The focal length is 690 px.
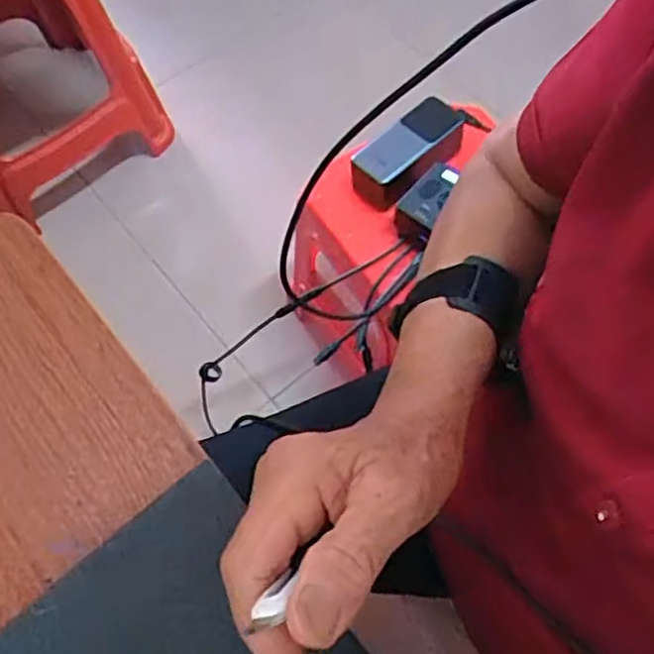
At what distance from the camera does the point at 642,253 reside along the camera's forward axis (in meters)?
0.27

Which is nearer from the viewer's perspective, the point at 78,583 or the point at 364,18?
the point at 78,583

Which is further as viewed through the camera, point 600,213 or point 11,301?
point 11,301

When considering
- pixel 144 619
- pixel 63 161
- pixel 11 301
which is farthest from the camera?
pixel 63 161

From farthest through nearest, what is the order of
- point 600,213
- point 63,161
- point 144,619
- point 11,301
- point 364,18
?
point 364,18 > point 63,161 > point 11,301 > point 144,619 > point 600,213

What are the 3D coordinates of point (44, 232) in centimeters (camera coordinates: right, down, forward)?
(-43.0, -14.4, 105.6)

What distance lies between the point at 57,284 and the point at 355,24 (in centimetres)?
134.8

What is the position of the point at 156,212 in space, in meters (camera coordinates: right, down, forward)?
(-0.274, -0.184, 1.113)

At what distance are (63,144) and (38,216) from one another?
0.452 ft

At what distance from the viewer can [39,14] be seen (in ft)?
3.82

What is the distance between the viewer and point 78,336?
0.42 meters

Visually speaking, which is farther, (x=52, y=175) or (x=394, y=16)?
(x=394, y=16)

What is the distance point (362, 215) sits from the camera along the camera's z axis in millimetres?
758

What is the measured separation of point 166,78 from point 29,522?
3.859 feet

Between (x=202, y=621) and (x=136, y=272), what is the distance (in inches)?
30.06

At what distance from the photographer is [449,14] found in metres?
1.66

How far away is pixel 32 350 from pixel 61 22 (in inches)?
39.68

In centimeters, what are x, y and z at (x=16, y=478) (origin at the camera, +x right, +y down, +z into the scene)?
(-17.1, 8.3, 38.3)

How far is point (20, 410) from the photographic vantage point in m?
0.40

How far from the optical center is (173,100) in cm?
135.9

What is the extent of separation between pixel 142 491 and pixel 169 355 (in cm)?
60.8

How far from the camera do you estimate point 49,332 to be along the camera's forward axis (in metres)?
0.42

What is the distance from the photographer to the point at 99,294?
1.00 metres
